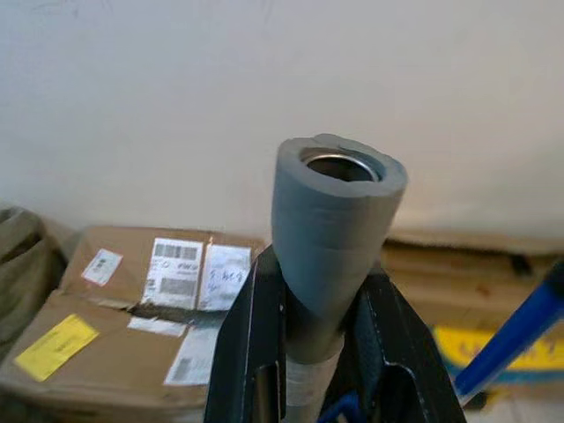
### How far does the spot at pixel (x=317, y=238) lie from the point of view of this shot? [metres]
Estimated at 0.065 metres.

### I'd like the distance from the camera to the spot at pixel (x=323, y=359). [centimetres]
It's roughly 9.7 centimetres from the lens.

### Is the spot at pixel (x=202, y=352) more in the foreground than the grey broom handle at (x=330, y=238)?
no

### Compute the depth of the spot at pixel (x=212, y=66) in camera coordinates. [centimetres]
I'd estimate 45.4 centimetres.

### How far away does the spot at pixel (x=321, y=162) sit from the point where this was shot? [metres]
Its depth is about 0.077 metres.

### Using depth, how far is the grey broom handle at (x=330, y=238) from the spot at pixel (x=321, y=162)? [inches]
My estimate is 0.8 inches.

